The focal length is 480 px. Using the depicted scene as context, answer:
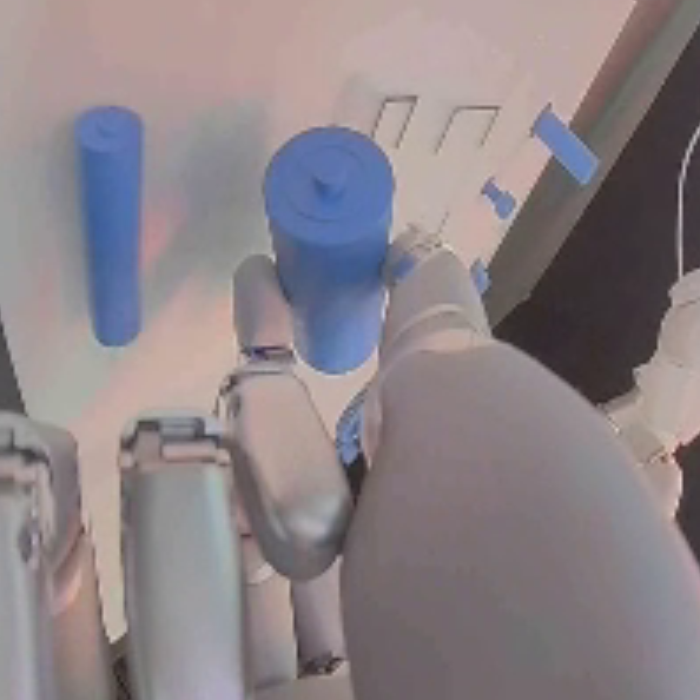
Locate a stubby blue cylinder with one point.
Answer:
(330, 235)

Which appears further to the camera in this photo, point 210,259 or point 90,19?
point 210,259

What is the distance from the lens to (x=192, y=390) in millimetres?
192

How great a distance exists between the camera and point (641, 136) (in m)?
0.632

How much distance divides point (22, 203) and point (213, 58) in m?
0.051

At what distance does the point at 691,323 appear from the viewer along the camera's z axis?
330 mm

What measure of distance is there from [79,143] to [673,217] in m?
0.806

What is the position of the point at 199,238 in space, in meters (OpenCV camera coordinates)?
(-0.046, -0.027, 0.141)

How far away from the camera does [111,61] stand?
88mm

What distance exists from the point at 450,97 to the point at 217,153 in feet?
0.367

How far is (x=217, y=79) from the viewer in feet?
0.362

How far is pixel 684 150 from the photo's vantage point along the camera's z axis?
1.957 feet

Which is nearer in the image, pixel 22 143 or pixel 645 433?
pixel 22 143

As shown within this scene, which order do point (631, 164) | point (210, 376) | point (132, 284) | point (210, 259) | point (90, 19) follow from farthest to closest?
point (631, 164), point (210, 376), point (210, 259), point (132, 284), point (90, 19)

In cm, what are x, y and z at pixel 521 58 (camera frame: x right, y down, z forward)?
(8.4, -11.8, 21.4)

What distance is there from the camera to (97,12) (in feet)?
0.258

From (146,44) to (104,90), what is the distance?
0.012 metres

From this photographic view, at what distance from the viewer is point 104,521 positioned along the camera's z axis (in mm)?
199
